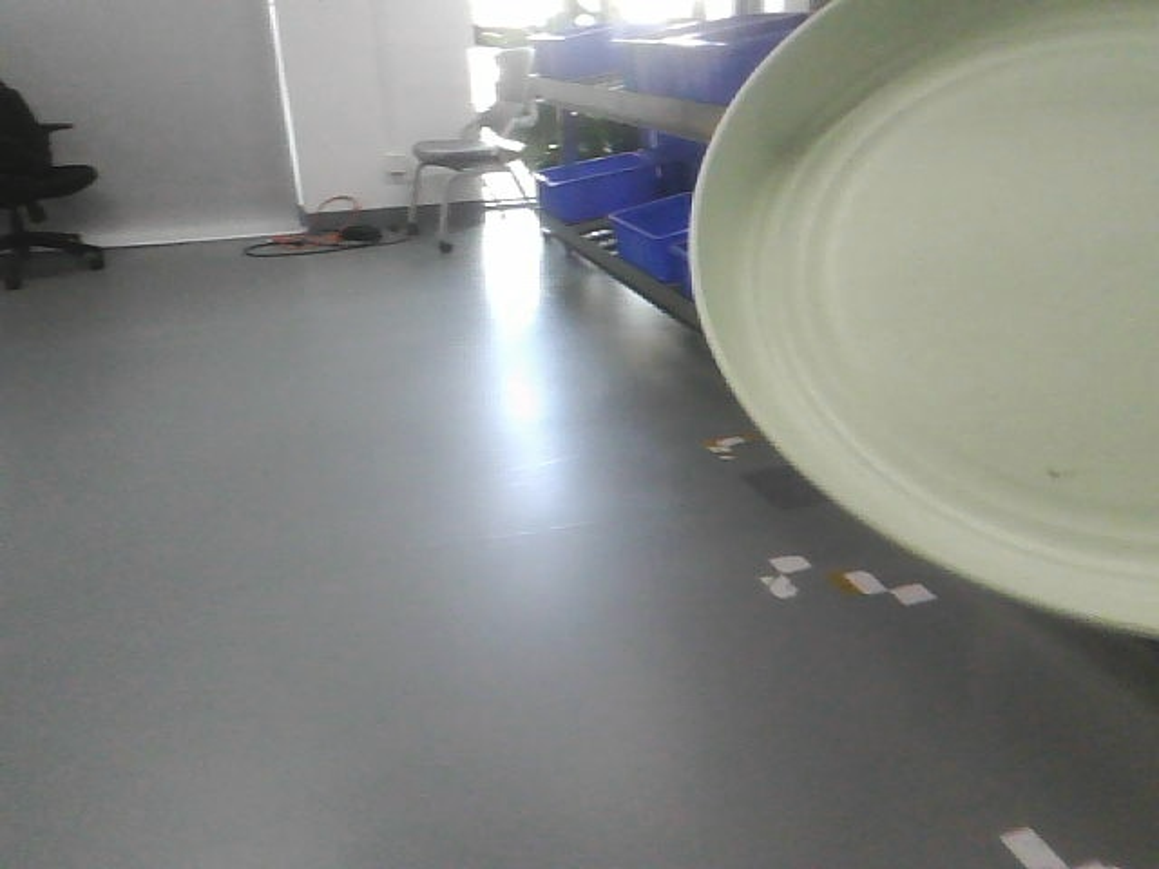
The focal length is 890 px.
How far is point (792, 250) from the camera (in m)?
0.269
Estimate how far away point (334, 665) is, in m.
1.464
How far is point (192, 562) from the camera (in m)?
1.763
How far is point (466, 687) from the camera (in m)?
1.420
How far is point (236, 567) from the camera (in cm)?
176.7
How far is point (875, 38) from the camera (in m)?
0.291
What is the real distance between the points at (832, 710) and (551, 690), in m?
0.431
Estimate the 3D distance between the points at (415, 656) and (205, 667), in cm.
34.3
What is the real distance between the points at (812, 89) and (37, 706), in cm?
155.6
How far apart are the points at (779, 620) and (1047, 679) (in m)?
0.418
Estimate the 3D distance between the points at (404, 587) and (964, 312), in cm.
153.3
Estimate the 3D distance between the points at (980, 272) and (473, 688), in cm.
127.6
